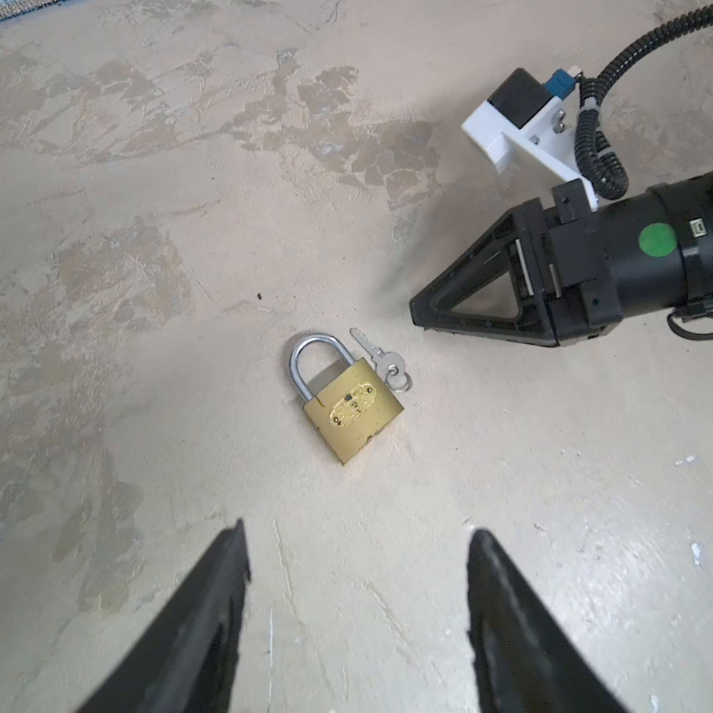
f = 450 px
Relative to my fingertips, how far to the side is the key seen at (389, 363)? 0.024 m to the right
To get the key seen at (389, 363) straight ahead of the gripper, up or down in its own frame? Down
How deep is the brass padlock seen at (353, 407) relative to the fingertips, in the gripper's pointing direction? Roughly 0.146 m
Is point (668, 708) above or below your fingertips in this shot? Below
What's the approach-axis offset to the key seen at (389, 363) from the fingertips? Roughly 0.181 m
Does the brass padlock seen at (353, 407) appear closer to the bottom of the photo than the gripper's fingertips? No
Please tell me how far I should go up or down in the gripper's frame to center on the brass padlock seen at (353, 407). 0.081 m down
